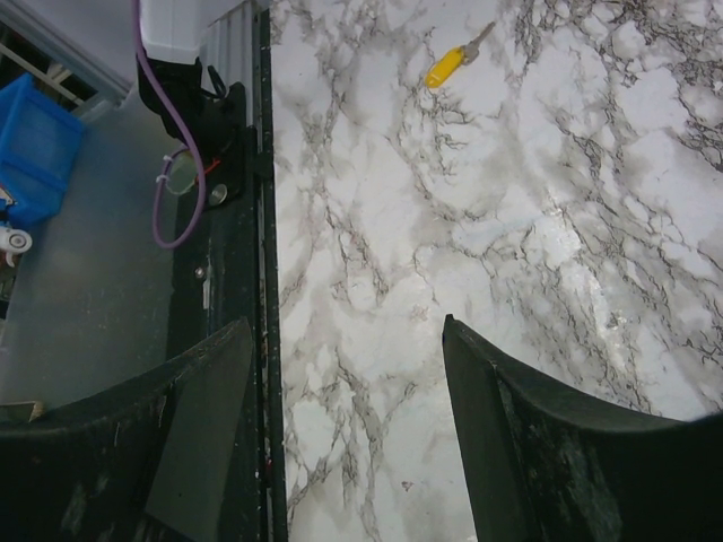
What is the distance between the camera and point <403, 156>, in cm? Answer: 43.5cm
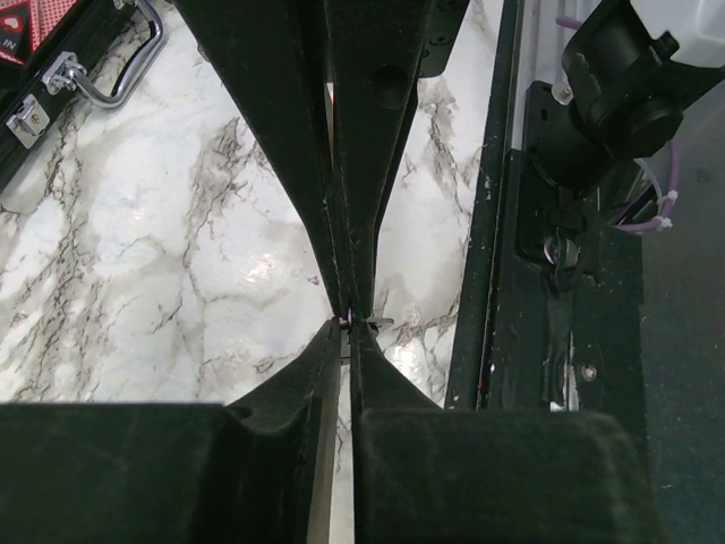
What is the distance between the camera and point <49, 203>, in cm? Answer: 30.1cm
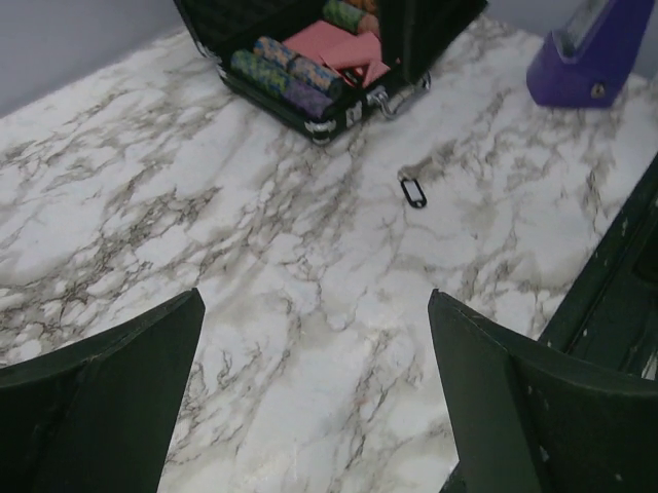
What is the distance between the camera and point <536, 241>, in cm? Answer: 44.2cm
